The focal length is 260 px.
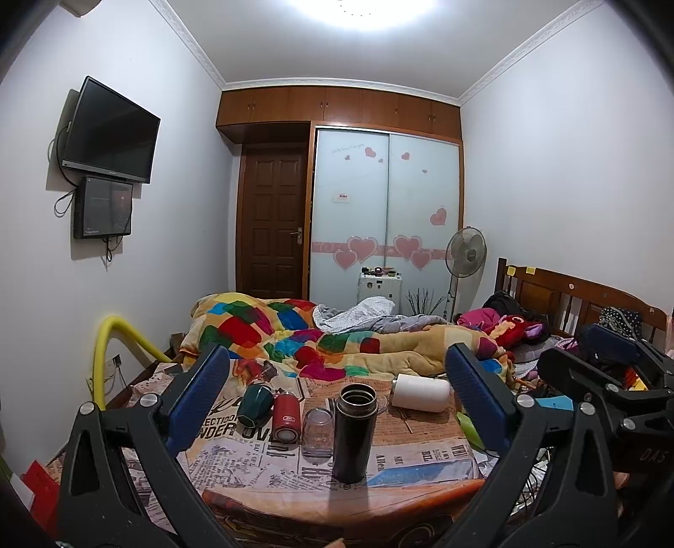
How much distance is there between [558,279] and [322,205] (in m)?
2.016

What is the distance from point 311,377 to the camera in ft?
2.662

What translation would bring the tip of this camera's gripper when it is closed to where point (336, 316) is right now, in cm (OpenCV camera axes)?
(-0.1, 20.1, 122.0)

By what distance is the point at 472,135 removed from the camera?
204.1 centimetres

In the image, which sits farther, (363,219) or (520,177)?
(363,219)

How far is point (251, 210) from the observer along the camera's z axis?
291.7 cm

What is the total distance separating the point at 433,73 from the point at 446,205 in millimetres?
1332

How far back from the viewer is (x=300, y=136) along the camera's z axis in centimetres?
257.8

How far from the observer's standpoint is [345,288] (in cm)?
247.8

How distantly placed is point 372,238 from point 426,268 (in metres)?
0.618

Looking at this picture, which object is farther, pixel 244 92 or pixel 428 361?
pixel 244 92

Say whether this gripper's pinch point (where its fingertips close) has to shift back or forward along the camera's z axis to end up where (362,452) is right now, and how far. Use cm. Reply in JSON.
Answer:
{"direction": "forward", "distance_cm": 20.4}

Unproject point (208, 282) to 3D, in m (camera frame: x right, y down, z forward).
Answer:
(-1.315, 0.110, 2.429)

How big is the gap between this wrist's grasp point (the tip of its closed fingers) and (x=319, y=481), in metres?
0.406

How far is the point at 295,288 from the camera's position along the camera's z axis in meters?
3.055

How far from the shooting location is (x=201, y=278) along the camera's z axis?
2249 millimetres

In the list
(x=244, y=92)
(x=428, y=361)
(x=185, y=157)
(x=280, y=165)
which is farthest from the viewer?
(x=280, y=165)

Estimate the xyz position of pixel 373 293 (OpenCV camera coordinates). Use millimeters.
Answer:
(306, 180, 2140)

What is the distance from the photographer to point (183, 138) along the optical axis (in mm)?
1607

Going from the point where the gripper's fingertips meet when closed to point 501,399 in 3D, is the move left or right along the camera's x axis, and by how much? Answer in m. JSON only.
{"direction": "right", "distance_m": 0.062}

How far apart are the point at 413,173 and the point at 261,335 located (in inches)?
81.37

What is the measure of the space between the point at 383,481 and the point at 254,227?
2.951m

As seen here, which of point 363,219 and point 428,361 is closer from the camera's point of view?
point 428,361

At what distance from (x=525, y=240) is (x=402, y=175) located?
131.7 centimetres

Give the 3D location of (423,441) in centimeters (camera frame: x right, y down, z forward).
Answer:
(18.5, 36.1, 44.2)

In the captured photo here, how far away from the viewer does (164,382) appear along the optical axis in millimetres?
649

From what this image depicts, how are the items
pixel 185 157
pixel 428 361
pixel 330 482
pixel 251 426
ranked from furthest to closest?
pixel 185 157 > pixel 428 361 > pixel 251 426 > pixel 330 482
